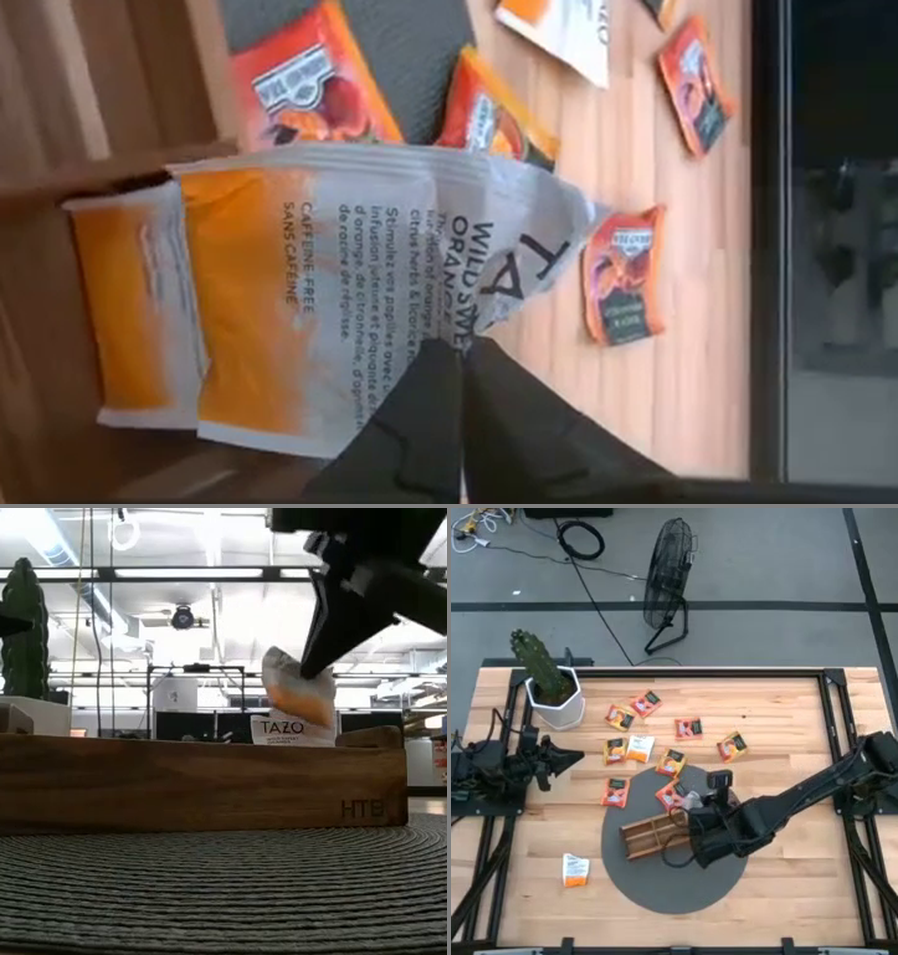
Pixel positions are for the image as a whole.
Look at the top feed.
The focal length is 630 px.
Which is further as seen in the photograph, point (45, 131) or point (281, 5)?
point (281, 5)

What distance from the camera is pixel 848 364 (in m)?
2.418

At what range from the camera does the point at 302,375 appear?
12.7 centimetres

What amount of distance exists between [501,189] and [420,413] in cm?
5.2

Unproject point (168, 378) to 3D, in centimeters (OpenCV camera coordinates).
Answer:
(-7.2, 3.2, 15.5)

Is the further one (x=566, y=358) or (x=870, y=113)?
(x=870, y=113)

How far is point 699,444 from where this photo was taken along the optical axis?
414 millimetres

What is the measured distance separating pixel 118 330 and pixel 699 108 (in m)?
0.371

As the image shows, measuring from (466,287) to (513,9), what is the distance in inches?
8.45

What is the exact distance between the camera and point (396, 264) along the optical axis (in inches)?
4.62

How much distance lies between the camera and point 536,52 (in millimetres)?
314

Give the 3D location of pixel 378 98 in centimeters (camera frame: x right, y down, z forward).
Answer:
(-2.7, -5.8, 23.9)

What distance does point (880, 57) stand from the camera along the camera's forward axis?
2044 millimetres

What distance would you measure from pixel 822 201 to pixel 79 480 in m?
2.819

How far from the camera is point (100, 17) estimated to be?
166 millimetres

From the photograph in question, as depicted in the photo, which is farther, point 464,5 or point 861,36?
point 861,36

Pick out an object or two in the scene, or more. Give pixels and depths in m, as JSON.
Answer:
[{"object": "white-and-orange tea sachet", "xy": [340, 277], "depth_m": 0.120}]

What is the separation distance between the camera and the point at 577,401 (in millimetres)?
329
